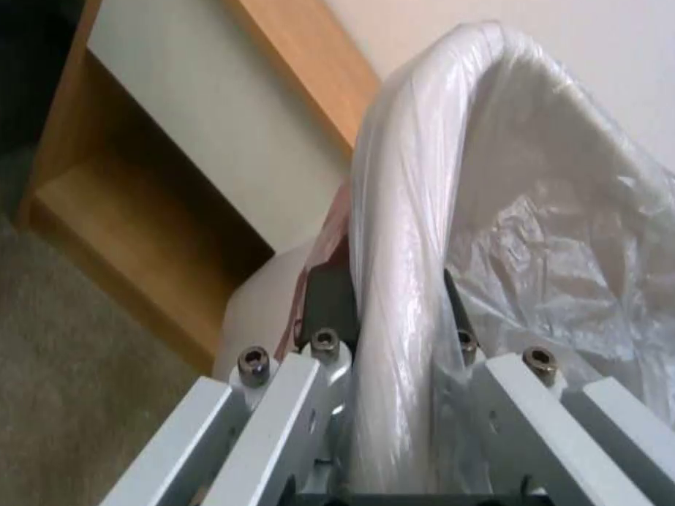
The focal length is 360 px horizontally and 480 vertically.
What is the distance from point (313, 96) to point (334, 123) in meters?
0.032

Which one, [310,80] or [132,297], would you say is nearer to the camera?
[310,80]

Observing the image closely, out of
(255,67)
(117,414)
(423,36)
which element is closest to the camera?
(255,67)

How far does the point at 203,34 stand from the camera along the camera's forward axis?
38.0 cm

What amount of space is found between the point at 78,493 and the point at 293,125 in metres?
0.446

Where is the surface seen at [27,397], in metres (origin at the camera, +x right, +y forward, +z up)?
(-0.401, 0.459, -0.140)

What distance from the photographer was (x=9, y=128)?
1.893 ft

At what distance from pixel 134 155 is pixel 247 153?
1.226 ft

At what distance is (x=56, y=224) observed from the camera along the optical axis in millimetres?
530

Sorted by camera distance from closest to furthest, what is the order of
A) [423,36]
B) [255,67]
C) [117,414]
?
[255,67], [117,414], [423,36]

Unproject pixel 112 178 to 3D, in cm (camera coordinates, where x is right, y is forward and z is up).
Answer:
(-39.1, 61.8, 9.7)

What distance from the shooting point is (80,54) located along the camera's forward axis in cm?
40.9

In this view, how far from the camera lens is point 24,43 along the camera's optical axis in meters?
0.653

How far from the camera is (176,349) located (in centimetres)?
61.1

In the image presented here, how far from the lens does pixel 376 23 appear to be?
25.90 inches

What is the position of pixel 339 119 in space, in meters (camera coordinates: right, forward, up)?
(0.002, 0.421, 0.118)

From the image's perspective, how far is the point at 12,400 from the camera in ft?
1.467

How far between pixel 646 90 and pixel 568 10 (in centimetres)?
18.6

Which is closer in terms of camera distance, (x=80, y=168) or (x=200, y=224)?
(x=80, y=168)

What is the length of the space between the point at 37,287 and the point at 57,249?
53mm

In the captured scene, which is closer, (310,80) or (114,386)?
(310,80)

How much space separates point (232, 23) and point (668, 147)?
2.601 ft

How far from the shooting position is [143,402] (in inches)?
21.82
